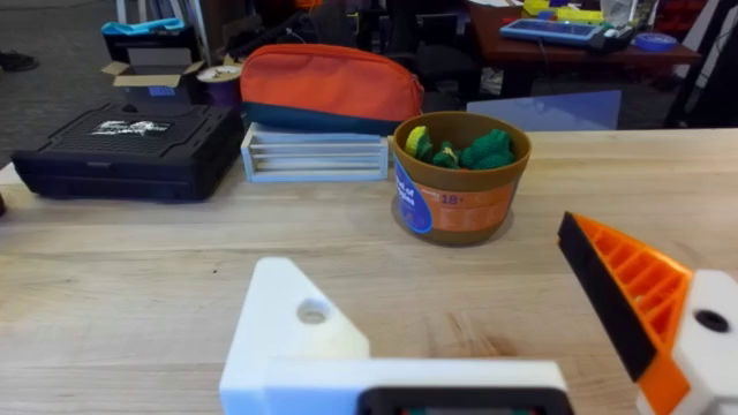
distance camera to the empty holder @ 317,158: 548 millimeters
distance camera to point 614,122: 1643 millimeters
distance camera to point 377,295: 391 millimeters
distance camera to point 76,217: 497 millimeters
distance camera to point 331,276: 413 millimeters
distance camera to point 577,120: 1619 millimeters
